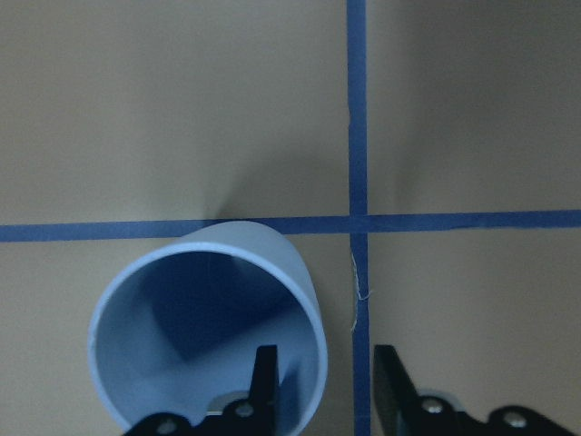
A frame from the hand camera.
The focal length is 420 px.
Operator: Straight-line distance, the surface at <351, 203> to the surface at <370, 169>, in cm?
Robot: 2.1 cm
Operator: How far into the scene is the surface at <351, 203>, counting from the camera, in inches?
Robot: 9.0 in
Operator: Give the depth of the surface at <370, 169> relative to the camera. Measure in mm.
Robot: 225 mm
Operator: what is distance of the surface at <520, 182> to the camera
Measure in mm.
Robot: 223 mm
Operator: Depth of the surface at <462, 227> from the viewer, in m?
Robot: 0.228 m
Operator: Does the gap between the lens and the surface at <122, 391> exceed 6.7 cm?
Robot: yes
